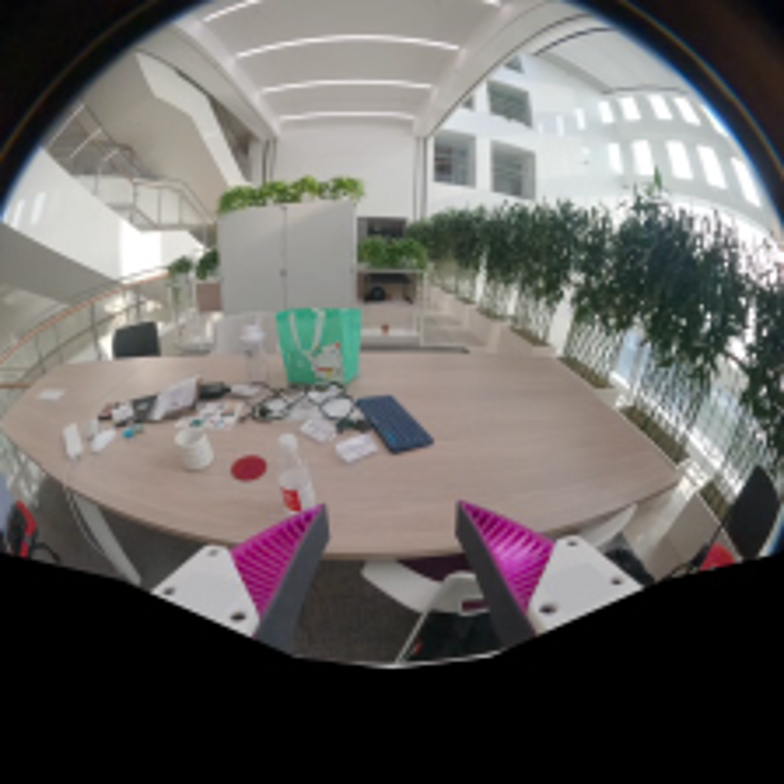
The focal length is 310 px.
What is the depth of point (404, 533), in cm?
51.9
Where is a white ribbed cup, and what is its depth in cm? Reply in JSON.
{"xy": [194, 446], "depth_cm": 58.6}
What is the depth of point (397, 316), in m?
3.417
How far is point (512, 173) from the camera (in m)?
4.891
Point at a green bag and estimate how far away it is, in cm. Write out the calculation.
Position in the image: (316, 344)
Opposite edges: (318, 309), (318, 379)
Size in the image = 379 - 309 = 70 px
Actual size ≈ 23.4 cm
Depth = focal length · actual size / size in the image = 310 · 23.4 / 70 = 103.6 cm
